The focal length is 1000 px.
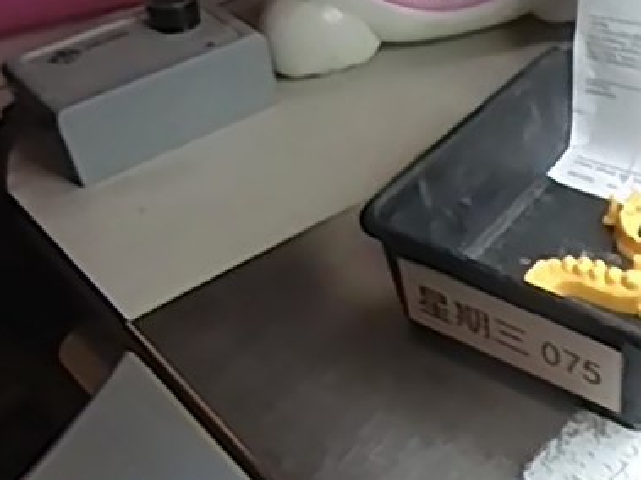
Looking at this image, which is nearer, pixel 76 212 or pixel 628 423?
pixel 628 423

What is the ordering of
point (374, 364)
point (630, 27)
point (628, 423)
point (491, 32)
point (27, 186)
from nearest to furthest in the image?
point (628, 423) < point (374, 364) < point (630, 27) < point (27, 186) < point (491, 32)

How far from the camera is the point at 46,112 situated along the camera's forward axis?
584 mm

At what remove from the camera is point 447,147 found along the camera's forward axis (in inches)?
18.86

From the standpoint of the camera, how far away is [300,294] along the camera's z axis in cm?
50.4

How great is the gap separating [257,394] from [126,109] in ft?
0.72

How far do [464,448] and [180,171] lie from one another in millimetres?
292

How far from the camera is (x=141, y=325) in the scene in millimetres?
509

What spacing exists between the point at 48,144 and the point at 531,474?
0.33m

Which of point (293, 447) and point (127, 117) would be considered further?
point (127, 117)

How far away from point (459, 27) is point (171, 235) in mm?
229

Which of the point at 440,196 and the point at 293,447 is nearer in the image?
the point at 293,447

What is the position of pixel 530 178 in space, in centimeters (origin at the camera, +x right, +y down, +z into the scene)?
(11.3, -3.4, 53.6)

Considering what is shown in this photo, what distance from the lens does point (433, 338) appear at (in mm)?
470

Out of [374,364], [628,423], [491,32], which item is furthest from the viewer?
[491,32]

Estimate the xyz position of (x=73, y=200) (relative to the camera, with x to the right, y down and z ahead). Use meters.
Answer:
(-0.134, -0.020, 0.605)

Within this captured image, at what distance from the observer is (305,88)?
66.2cm

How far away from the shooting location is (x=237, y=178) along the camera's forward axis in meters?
0.66

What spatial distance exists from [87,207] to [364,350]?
0.22m

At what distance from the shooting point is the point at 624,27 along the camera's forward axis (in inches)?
20.11

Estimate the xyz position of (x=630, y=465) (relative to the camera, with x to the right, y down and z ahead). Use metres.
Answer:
(0.128, 0.094, 0.396)

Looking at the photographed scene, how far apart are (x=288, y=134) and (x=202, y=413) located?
0.26 metres

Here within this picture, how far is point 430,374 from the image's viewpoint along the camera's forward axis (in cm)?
45.0
